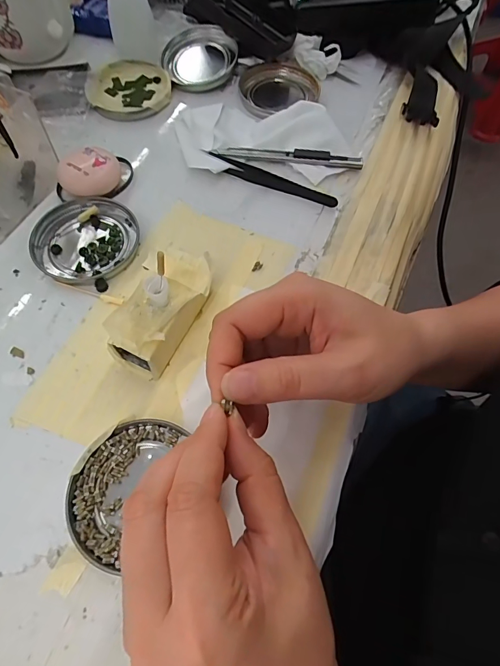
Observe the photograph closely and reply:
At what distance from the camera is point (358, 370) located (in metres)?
0.18

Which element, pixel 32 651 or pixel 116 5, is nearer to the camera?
pixel 32 651

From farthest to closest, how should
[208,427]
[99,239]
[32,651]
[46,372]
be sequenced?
[99,239]
[46,372]
[32,651]
[208,427]

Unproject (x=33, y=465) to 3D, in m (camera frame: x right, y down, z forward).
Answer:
(-0.129, 0.079, 0.234)

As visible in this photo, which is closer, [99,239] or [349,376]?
[349,376]

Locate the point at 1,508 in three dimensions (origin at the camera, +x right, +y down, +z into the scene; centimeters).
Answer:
(-14.2, 10.0, 22.4)

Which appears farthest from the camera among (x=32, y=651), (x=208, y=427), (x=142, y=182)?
(x=142, y=182)

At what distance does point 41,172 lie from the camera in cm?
33.3

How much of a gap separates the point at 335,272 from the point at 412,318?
97mm

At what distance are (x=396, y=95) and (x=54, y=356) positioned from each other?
39.9cm

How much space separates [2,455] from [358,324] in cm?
22.1

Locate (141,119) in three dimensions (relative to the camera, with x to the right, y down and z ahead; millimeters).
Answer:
(-103, -203, 372)

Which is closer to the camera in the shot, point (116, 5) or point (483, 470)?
point (483, 470)

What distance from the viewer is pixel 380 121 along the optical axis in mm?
374

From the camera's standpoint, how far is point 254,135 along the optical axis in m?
0.36

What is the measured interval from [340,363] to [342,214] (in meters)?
0.19

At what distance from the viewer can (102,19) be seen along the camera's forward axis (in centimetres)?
41.4

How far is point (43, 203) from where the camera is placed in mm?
324

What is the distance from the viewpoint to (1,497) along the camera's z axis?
0.23 metres

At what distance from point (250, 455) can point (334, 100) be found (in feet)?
1.23

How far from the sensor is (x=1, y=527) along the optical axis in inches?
8.63

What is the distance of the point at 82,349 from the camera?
26.7cm

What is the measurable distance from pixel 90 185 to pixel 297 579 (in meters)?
0.30
